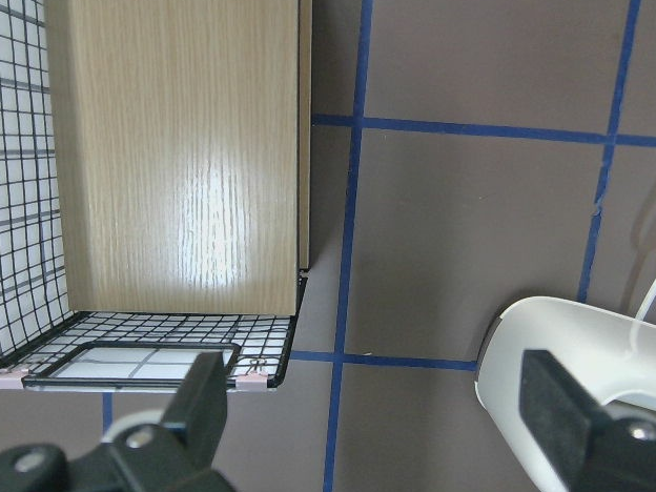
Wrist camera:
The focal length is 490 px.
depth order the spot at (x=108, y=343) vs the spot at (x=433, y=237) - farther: spot at (x=433, y=237)
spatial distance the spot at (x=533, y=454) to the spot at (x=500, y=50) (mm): 356
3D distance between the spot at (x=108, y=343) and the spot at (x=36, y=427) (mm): 226
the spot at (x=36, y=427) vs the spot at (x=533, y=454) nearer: spot at (x=533, y=454)
